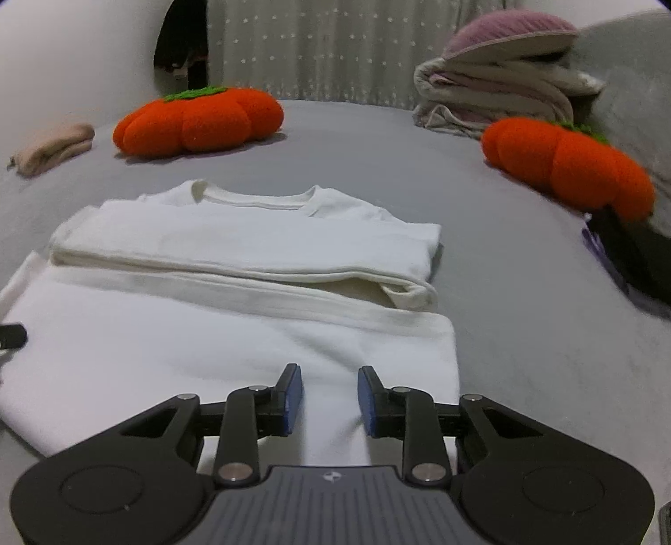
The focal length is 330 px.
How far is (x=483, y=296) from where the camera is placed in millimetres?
238

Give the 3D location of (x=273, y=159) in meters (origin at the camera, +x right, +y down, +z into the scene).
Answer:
(-0.099, -0.185, 0.507)

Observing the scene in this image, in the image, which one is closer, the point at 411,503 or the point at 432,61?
the point at 411,503

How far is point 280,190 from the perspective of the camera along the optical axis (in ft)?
1.288

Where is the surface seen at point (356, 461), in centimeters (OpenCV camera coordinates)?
(0.9, 7.4, 11.4)

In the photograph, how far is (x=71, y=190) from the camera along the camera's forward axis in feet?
1.360

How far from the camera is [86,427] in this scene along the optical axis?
11.8cm

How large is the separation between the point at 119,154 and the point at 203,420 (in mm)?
734

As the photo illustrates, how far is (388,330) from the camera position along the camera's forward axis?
18.4 centimetres

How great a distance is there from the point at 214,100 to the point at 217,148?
0.108 meters

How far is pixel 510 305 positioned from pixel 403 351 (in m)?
0.117

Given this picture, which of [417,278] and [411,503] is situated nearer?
[411,503]

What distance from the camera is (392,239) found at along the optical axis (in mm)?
255

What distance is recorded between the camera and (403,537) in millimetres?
37

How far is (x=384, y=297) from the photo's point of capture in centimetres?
20.3

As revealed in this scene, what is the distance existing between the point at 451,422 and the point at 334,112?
112.4cm

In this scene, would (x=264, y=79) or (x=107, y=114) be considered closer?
(x=107, y=114)

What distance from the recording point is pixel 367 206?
0.330m

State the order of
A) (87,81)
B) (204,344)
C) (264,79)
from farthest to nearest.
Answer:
(264,79) > (87,81) > (204,344)

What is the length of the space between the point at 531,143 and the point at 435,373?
0.490m

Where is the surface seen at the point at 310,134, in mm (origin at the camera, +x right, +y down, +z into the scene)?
(-54, -311, 693)

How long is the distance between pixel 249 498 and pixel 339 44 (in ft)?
8.544

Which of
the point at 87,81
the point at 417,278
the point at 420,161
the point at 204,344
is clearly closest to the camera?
the point at 204,344
